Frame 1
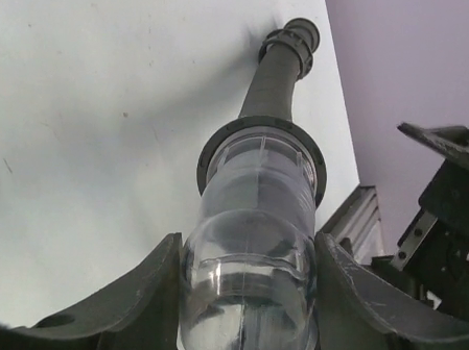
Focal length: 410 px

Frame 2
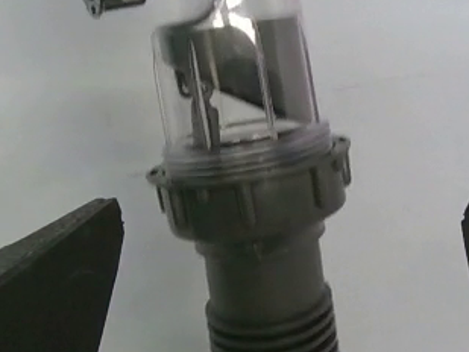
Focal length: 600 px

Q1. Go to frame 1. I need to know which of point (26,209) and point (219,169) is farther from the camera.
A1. Point (26,209).

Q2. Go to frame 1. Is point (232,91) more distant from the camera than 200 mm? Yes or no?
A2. Yes.

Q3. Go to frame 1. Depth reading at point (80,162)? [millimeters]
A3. 305 mm.

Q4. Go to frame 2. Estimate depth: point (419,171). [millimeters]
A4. 488 mm.

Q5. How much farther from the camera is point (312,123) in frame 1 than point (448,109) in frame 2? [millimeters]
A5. 98 mm.

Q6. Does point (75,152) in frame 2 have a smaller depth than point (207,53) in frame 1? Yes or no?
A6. Yes.

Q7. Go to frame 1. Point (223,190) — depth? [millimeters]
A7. 164 mm.

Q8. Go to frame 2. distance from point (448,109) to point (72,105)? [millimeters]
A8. 349 mm.

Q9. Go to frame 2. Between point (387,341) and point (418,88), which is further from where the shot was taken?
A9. Point (418,88).

